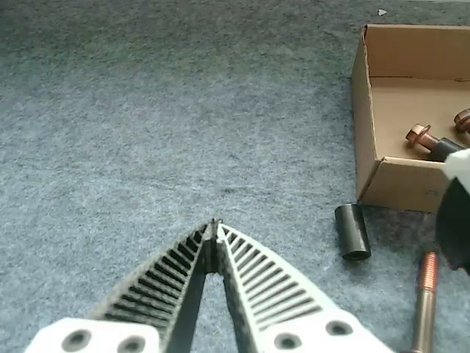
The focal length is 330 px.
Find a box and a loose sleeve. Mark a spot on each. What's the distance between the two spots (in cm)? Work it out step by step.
Box: at (367, 109), depth ≈ 23.4 cm
Loose sleeve: at (352, 232), depth ≈ 21.3 cm
Gap across the image ≈ 8.5 cm
Depth gap = 23.4 - 21.3 = 2.1 cm
Straight-line distance = √(gap across the image² + depth gap²) = √(8.5² + 2.1²) = 8.8 cm
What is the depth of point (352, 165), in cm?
26.2
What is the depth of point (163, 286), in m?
0.092
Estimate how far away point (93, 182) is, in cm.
27.2
